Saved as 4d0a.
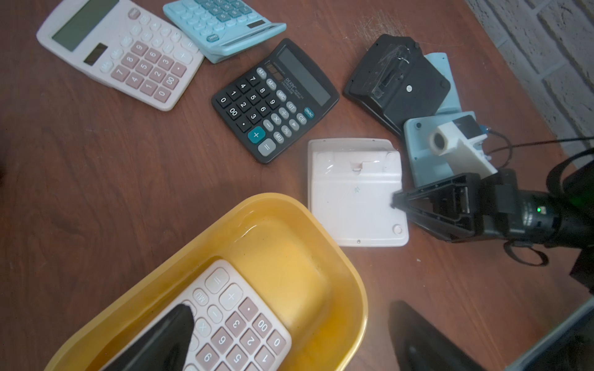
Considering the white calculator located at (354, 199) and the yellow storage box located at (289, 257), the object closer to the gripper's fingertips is the yellow storage box.
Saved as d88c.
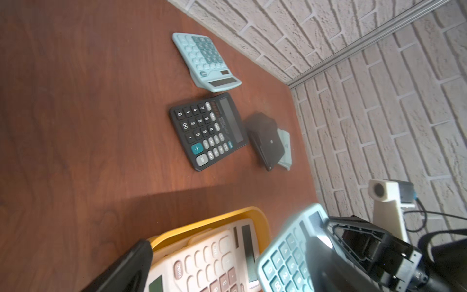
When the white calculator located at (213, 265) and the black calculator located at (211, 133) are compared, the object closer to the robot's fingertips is the white calculator.
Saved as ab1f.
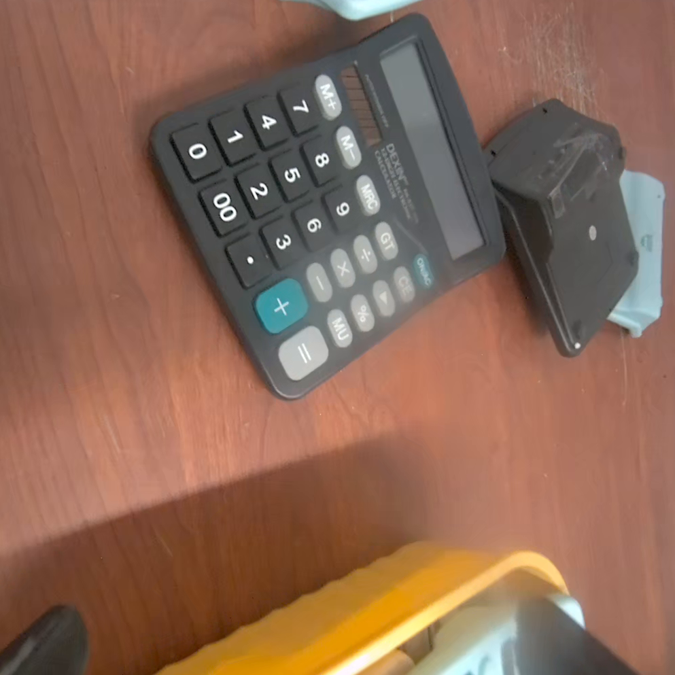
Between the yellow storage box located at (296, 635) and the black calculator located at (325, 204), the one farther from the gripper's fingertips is the black calculator.
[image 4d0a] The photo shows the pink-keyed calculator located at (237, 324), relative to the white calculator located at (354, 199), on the left.
